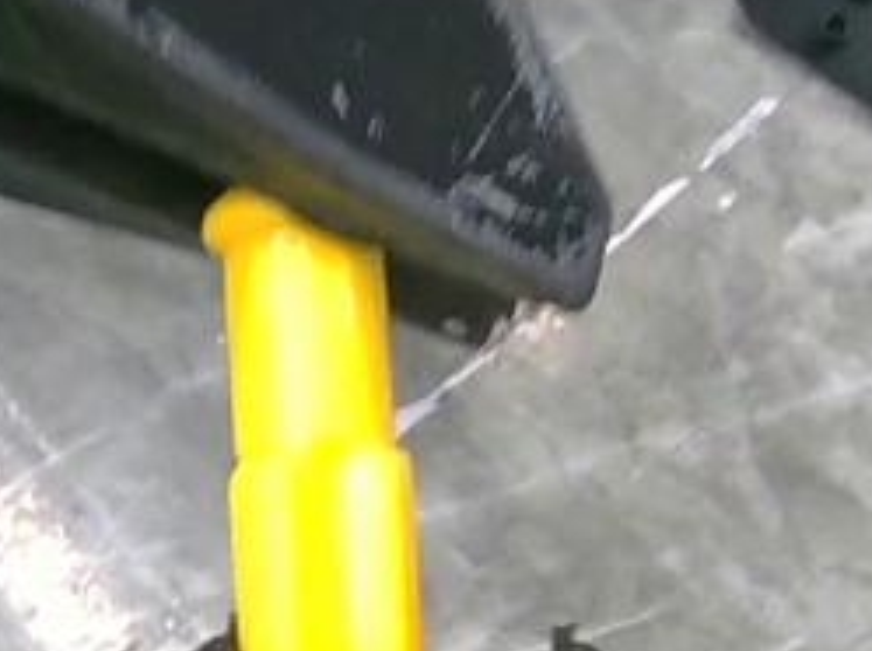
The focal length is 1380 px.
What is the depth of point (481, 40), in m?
0.130
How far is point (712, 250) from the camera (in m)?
0.256
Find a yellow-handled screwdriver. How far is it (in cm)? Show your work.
Location: (320, 491)
Edges: (240, 630), (418, 616)
Apparent size = sqrt((418 - 240)^2 + (630 - 616)^2) = 179 px
Physical size ≈ 1.7 cm
Depth = focal length * physical size / apparent size = 1380 * 1.7 / 179 = 13.1 cm
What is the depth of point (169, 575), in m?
0.254
